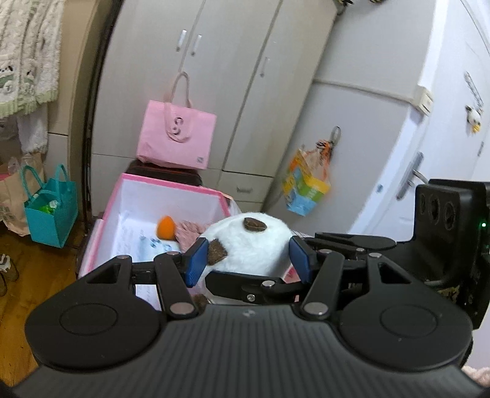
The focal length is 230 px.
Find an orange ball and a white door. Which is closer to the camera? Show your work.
Orange ball: at (166, 227), depth ≈ 41.1 cm
White door: at (429, 153), depth ≈ 75.6 cm
Comparison: 41.1 < 75.6
Closer: orange ball
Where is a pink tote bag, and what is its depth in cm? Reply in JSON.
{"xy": [176, 141], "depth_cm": 94.0}
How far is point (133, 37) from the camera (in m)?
0.734
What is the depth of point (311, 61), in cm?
109.9
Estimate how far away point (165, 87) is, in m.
0.914
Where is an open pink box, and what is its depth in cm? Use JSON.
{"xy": [165, 187], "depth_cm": 42.2}
